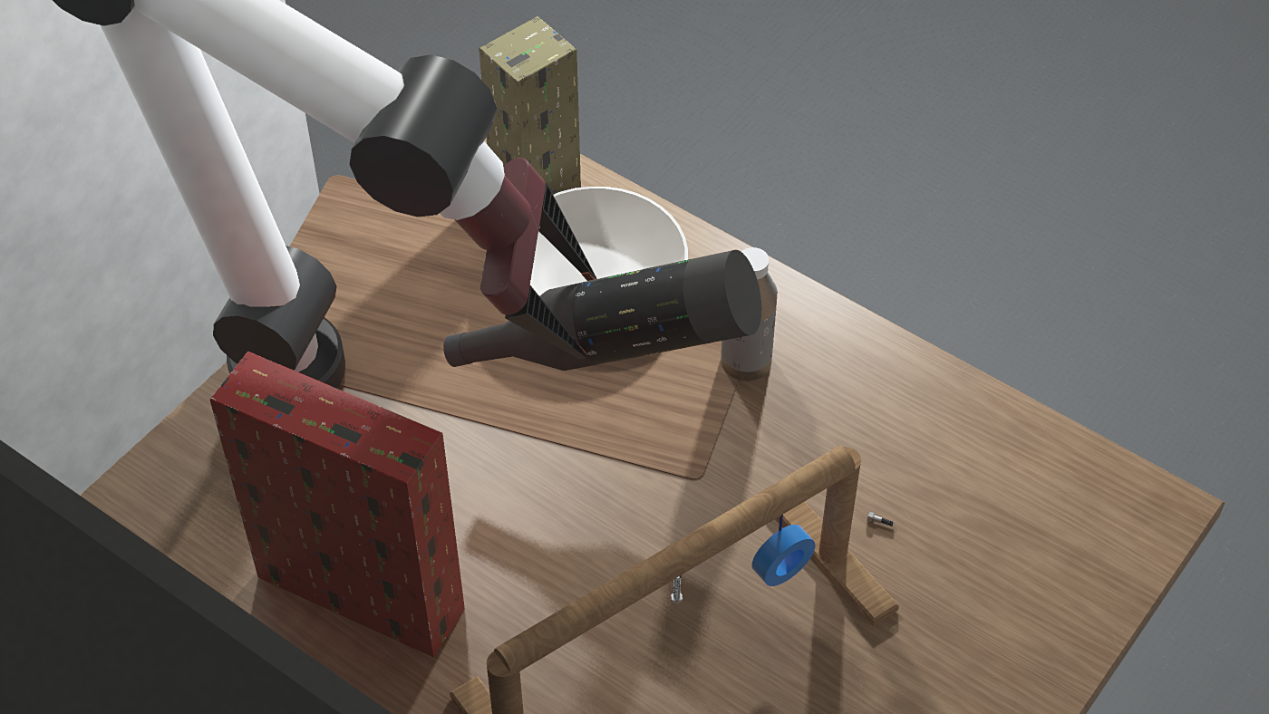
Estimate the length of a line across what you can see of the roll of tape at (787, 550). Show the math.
Actual span ≈ 5.6 cm
Edge pixels: (761, 577), (806, 532)
Span in the image = √((806 − 761)² + (577 − 532)²) = 64 px
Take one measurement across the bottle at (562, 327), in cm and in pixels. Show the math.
Actual span ≈ 30.7 cm
Edge pixels: (444, 351), (758, 289)
Span in the image = √((758 − 444)² + (351 − 289)²) = 320 px
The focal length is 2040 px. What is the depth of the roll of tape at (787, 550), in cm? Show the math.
Distance = focal length × actual span / span in the image = 2040 × 5.6 / 64 = 178.5 cm
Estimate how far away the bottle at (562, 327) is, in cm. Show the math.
Distance = focal length × actual span / span in the image = 2040 × 30.7 / 320 = 195.7 cm
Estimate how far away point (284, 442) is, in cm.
169.4
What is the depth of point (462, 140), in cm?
160.7
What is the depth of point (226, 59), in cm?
164.0
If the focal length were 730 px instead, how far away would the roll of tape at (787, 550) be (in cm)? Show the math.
Distance = focal length × actual span / span in the image = 730 × 5.6 / 64 = 63.9 cm
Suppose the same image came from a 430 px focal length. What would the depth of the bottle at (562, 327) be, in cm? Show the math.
Distance = focal length × actual span / span in the image = 430 × 30.7 / 320 = 41.3 cm
